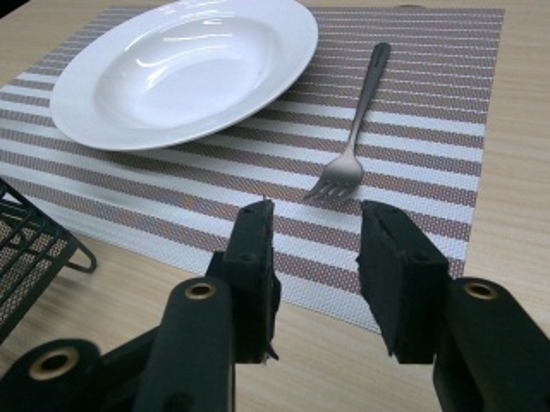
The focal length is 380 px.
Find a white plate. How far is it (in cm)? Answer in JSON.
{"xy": [188, 67], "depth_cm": 33.0}
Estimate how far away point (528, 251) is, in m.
0.180
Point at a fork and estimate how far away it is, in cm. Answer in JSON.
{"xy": [342, 175], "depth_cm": 22.6}
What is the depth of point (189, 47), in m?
0.341
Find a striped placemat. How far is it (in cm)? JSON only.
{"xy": [155, 201], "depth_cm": 24.4}
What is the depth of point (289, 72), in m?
0.250
